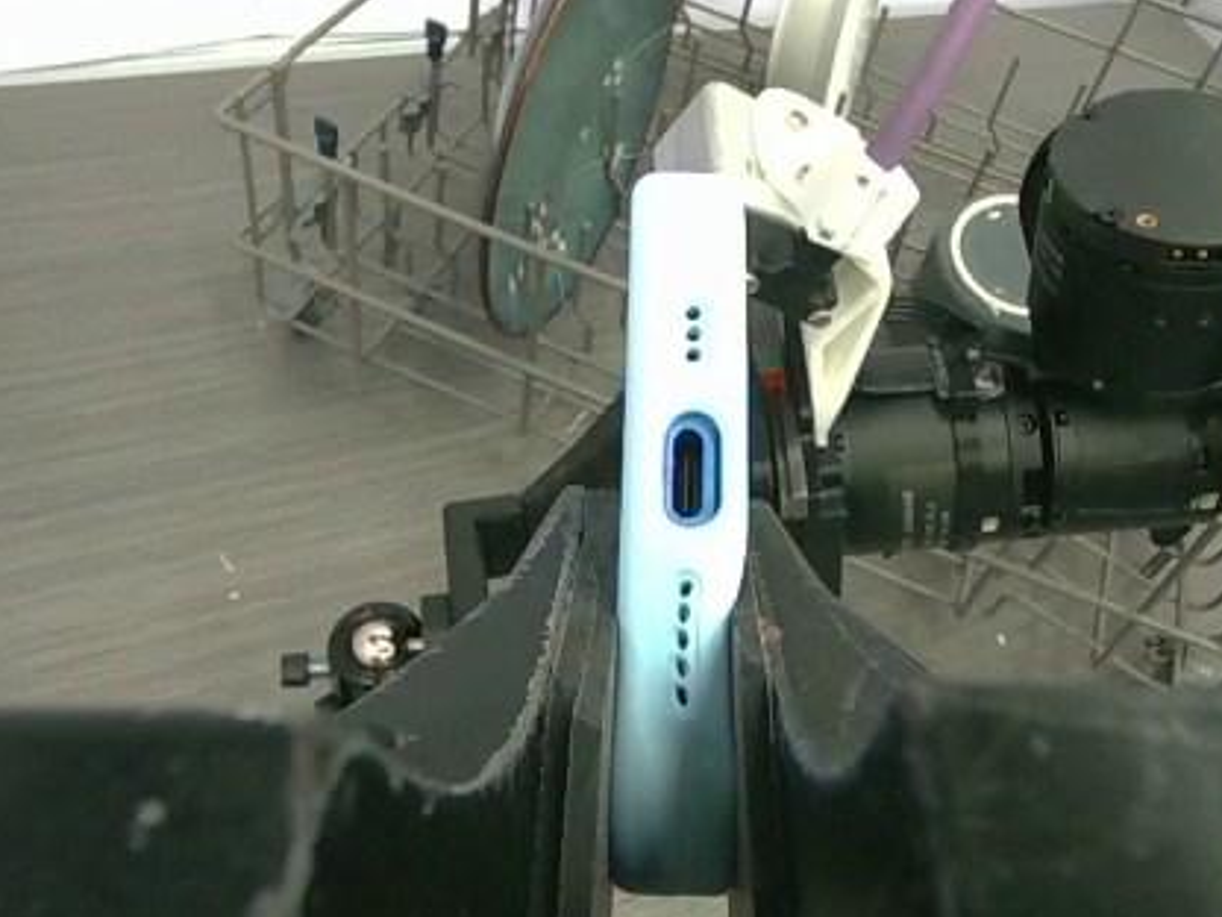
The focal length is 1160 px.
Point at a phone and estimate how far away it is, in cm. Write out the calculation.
Position in the image: (685, 301)
Edge pixels: (672, 892), (695, 176)
Span in the image = √((695 − 672)² + (892 − 176)²) = 716 px
True span ≈ 6.9 cm
Distance from the camera = focal length × true span ÷ span in the image = 1160 × 6.9 ÷ 716 = 11.2 cm
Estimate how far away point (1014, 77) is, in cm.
90.2
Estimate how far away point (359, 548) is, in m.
0.53
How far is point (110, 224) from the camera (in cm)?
63.2
